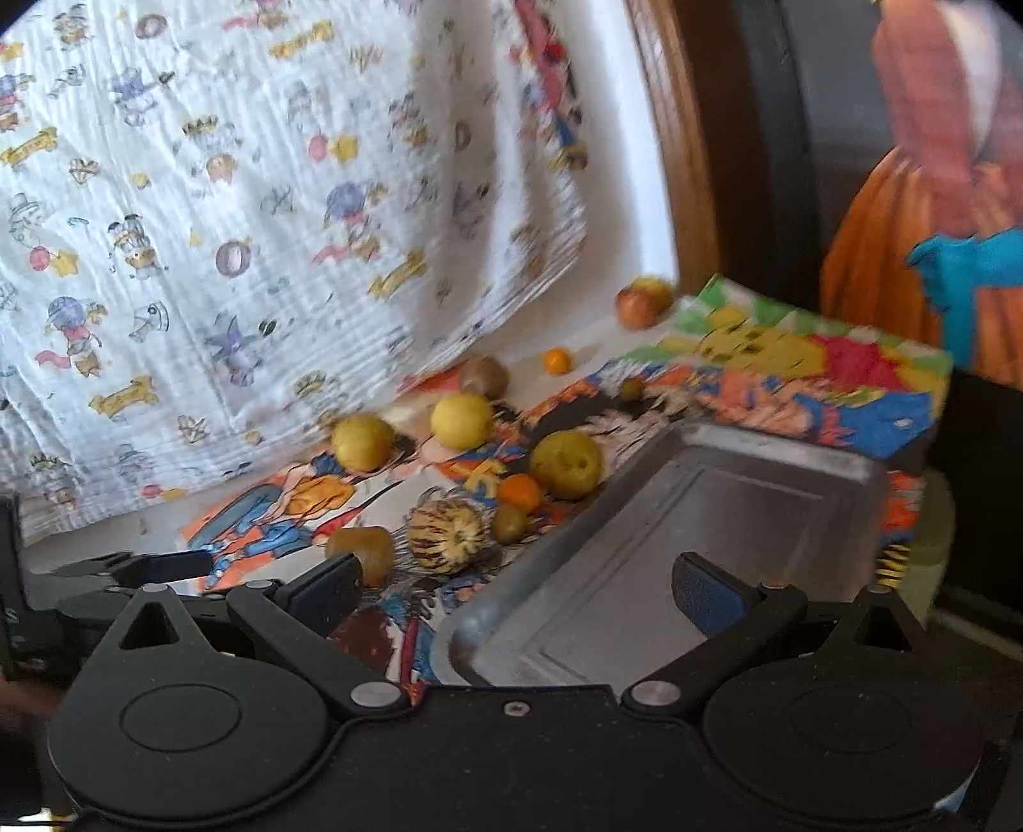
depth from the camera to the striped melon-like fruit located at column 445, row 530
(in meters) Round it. The striped melon-like fruit located at column 445, row 530 sits 0.30 m from the camera.
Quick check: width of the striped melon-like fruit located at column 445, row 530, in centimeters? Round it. The striped melon-like fruit located at column 445, row 530 measures 5 cm across.
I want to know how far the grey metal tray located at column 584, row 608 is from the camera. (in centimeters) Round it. The range from the camera to the grey metal tray located at column 584, row 608 is 27 cm.
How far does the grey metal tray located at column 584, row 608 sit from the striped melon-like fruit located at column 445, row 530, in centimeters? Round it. The distance from the striped melon-like fruit located at column 445, row 530 to the grey metal tray located at column 584, row 608 is 10 cm.
